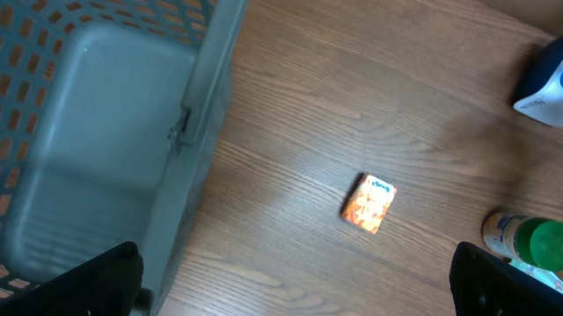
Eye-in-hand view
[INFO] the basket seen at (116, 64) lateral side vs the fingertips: left
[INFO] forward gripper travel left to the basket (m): 0.354
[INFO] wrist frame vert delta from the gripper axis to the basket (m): up by 0.015
